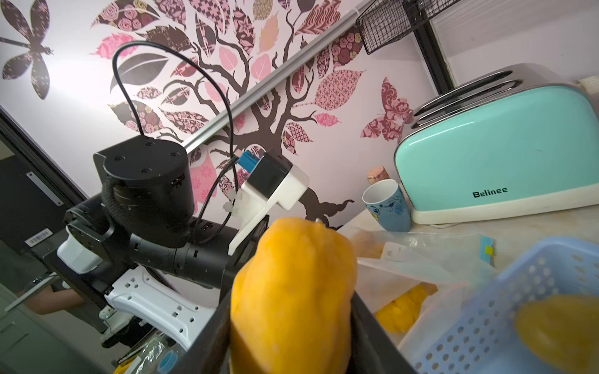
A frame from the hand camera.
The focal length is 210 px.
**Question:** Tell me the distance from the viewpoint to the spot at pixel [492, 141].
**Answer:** It's roughly 315 mm from the lens.

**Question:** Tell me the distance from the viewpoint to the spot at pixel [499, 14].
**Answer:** It's roughly 443 mm from the lens.

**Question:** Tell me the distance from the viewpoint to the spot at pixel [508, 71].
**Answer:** It's roughly 353 mm from the lens.

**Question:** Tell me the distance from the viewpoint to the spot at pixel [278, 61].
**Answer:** It's roughly 563 mm from the lens.

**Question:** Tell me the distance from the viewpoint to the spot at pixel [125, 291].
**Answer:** It's roughly 353 mm from the lens.

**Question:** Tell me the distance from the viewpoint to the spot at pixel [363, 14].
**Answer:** It's roughly 538 mm from the lens.

